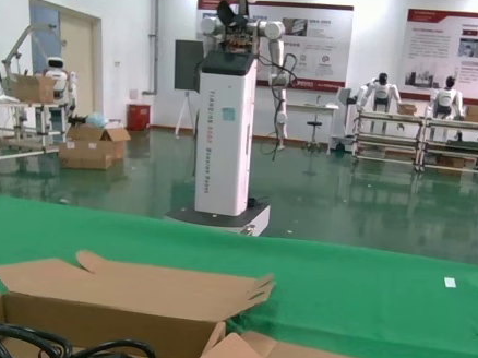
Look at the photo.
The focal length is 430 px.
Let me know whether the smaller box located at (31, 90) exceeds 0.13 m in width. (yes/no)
yes
